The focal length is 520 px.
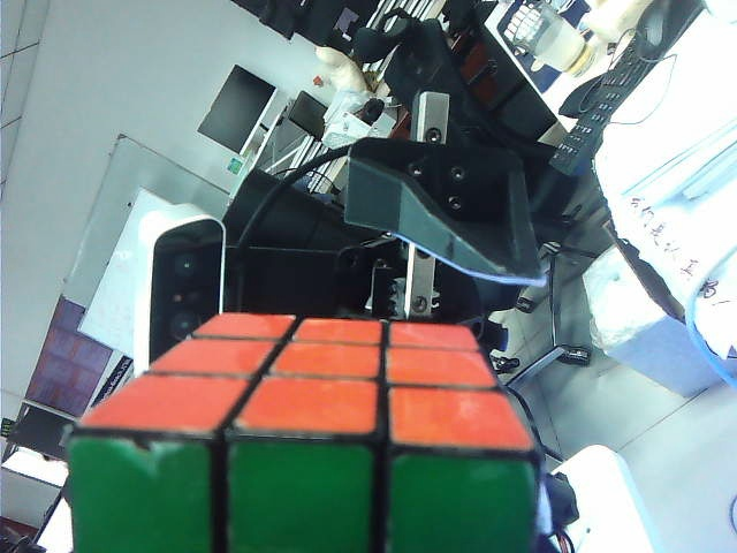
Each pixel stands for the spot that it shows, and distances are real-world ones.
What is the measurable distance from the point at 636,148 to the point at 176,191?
11.141ft

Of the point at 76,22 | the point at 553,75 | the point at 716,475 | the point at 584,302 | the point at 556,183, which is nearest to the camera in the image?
the point at 553,75

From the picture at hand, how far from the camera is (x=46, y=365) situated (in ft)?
13.106

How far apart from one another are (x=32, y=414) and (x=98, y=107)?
2.213 m

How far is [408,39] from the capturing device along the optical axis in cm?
150.3

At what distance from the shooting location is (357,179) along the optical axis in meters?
0.180

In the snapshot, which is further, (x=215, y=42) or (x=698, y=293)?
(x=215, y=42)

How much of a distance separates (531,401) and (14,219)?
366.7 cm

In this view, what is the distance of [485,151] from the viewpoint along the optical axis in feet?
0.604

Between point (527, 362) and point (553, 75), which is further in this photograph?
point (527, 362)

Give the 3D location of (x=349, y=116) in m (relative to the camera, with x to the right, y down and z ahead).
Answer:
(-0.129, -0.795, 2.641)

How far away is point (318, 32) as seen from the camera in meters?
2.928

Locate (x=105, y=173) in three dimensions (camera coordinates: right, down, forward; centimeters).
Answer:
(-180.5, -67.9, 352.4)

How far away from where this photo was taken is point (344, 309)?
0.222 metres

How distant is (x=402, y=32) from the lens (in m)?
1.473

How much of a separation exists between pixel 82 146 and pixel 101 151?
0.416 feet

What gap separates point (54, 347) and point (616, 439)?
394.5 centimetres

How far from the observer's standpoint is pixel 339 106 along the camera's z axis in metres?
2.739

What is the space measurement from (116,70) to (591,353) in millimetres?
3170

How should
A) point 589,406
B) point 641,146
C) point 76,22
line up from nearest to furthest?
point 641,146, point 589,406, point 76,22

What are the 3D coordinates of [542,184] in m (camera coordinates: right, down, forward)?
(0.476, -0.255, 1.488)

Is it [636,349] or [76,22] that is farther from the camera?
[76,22]

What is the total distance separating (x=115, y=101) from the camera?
3344 mm
